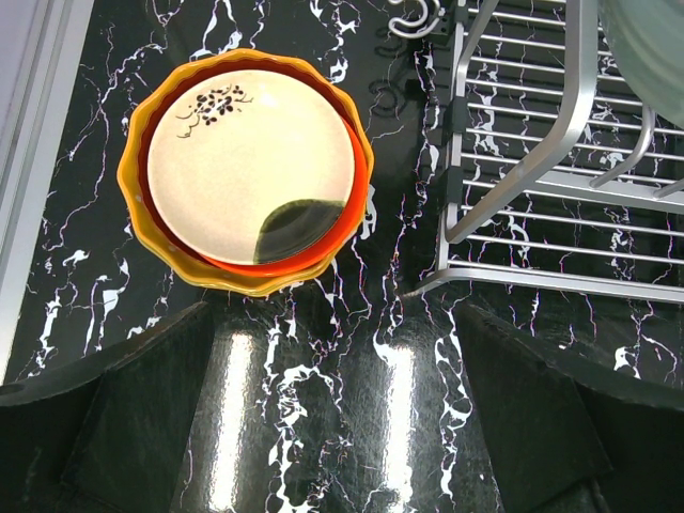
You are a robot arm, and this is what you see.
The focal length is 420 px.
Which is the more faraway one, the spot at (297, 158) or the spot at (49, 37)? The spot at (49, 37)
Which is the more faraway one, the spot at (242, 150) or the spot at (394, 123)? The spot at (394, 123)
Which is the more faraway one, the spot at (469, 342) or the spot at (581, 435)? The spot at (469, 342)
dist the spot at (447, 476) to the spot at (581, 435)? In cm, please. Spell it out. Thirty-two centimetres
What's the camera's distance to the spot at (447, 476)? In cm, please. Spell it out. Thirty-five centimetres
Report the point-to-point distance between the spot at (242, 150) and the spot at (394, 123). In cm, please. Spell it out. Sixteen centimetres
